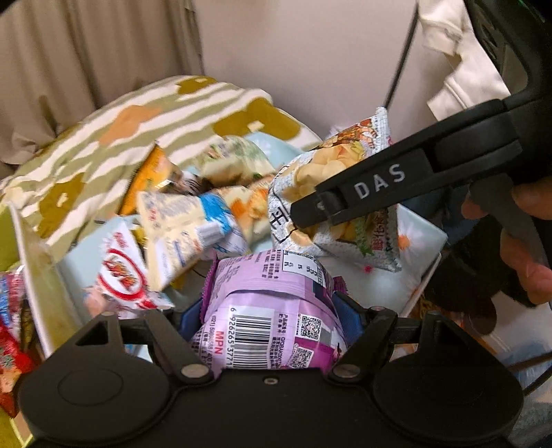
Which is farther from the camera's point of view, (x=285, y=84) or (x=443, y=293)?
(x=285, y=84)

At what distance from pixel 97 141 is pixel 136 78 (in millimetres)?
560

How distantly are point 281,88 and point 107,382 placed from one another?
1167mm

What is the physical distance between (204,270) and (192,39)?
1.427 m

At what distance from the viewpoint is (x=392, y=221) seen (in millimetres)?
131

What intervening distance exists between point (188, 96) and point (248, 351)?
1098 mm

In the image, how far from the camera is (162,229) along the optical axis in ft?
0.758

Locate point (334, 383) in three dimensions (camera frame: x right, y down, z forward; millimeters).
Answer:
(16, 36, 56)

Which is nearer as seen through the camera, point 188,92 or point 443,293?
point 443,293

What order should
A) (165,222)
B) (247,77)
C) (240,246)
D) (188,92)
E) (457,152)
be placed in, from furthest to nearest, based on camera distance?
(247,77), (188,92), (240,246), (165,222), (457,152)

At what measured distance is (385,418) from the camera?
4.1cm

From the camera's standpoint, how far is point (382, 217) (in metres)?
0.130

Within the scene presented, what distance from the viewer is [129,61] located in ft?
3.118

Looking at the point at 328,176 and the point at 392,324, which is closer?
the point at 392,324

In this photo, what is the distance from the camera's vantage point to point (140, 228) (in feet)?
0.879

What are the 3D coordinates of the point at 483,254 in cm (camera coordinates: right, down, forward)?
(43.9, 3.1, 39.7)

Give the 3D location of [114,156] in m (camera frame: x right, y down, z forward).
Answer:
(-0.513, -0.269, 0.696)

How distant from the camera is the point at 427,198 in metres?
0.450

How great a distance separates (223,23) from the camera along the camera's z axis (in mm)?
901

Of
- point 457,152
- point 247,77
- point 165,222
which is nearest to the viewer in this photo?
point 457,152

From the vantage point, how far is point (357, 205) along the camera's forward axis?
0.103 m

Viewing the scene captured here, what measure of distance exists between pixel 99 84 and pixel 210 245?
4.516ft

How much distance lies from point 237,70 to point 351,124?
26.03 inches
